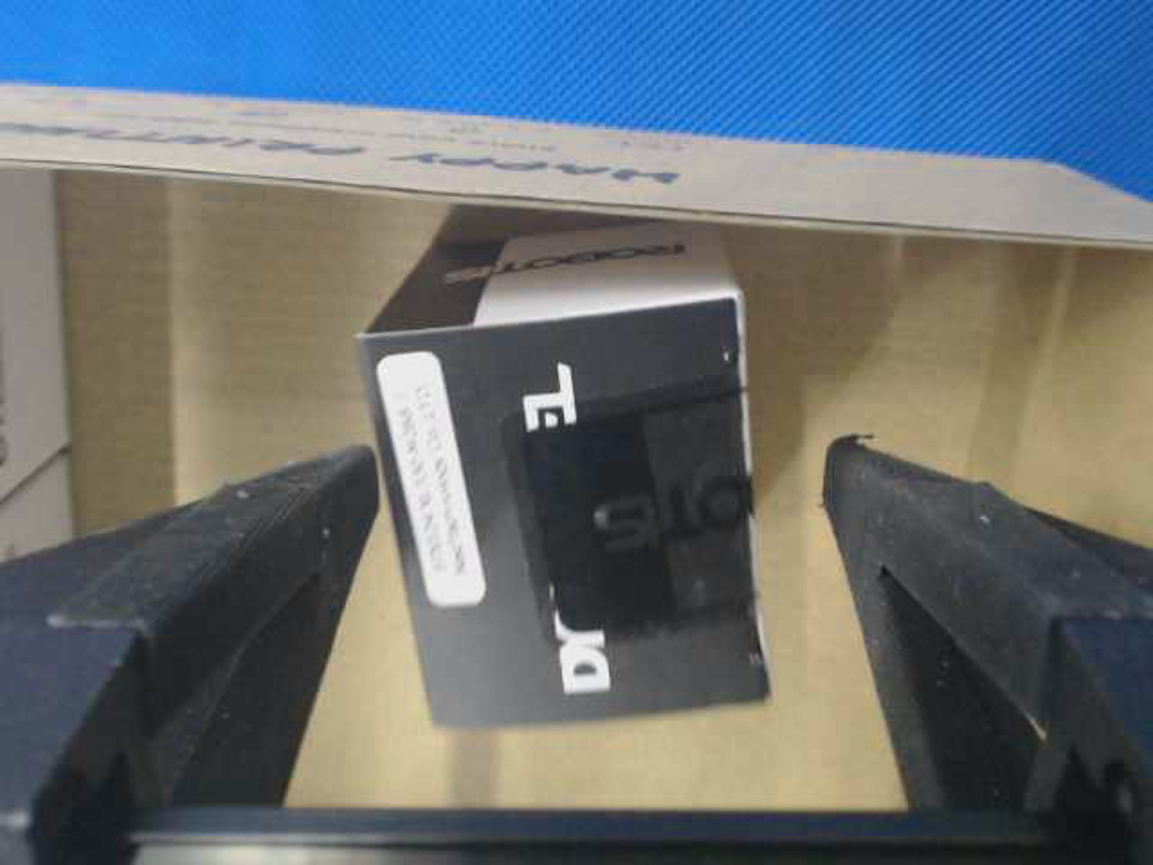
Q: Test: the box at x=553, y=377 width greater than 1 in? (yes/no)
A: yes
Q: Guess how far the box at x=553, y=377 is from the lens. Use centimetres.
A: 14.6
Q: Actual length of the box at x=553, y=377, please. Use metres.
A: 0.074
